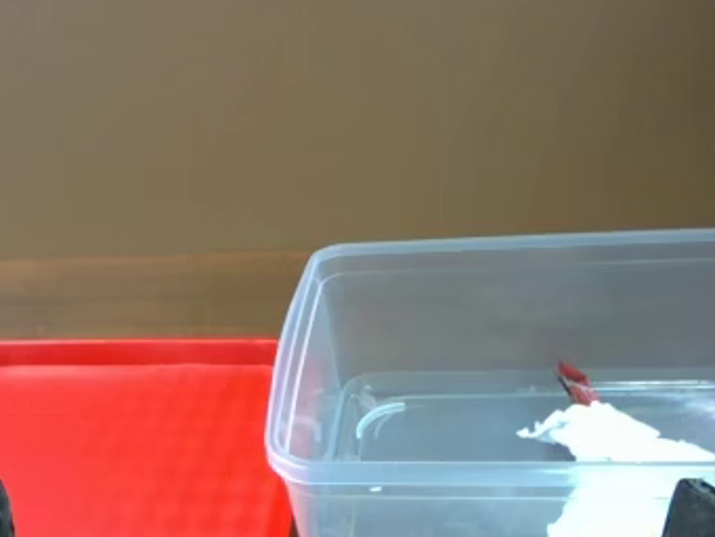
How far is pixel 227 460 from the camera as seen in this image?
1.230ft

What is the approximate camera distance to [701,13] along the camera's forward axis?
0.53 m

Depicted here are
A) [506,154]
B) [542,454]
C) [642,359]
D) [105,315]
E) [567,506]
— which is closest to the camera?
[567,506]

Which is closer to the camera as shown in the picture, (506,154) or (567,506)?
(567,506)

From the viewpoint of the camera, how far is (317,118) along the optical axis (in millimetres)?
586

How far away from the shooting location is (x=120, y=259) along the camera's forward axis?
0.64 metres

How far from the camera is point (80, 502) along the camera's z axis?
1.162 ft

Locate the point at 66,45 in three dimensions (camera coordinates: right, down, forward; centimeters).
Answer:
(-24.9, -19.1, 57.0)

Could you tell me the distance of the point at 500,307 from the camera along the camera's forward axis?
15.23 inches

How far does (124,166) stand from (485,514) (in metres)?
0.49

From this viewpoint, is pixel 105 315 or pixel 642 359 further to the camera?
pixel 105 315

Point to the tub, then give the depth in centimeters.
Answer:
(300,407), 28.0 centimeters

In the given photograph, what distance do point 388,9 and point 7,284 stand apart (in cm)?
41.5

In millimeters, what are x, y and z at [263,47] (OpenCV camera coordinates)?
(-79, -184, 562)

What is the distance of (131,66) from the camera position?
57.5 cm

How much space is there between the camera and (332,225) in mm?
628

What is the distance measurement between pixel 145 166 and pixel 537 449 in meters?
0.43

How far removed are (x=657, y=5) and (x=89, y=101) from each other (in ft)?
1.57
